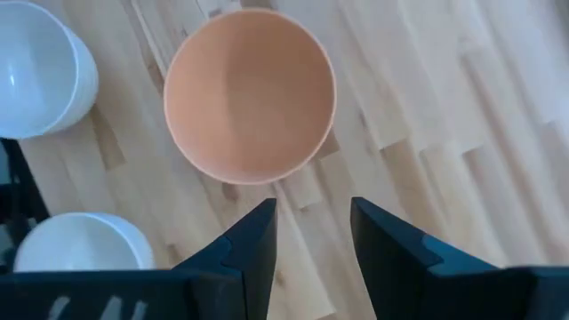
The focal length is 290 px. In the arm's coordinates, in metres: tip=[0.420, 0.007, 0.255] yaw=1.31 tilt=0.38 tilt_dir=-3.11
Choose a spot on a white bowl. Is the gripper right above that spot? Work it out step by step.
White bowl: at (80, 241)
Going straight down, the gripper lands at: (322, 174)
Gap right in the picture ~ -0.309 m
Gap up in the picture ~ -0.086 m
Picture right, in the arm's axes = (cos(yaw), sin(yaw)) = (cos(1.31), sin(1.31)) = (0.258, 0.966)
Picture up, in the arm's axes = (-sin(yaw), cos(yaw)) = (-0.966, 0.258)
Move = gap right * picture right + gap up * picture up = -0.309 * (0.258, 0.966) + (-0.086) * (-0.966, 0.258) = (0.003, -0.321) m
New position = tip + move = (0.420, 0.007) + (0.003, -0.321) = (0.423, -0.314) m
Length of the move = sqrt(0.003**2 + (-0.321)**2) = 0.321 m
Lined up (within 0.02 m)? 0.321 >= 0.02, so no
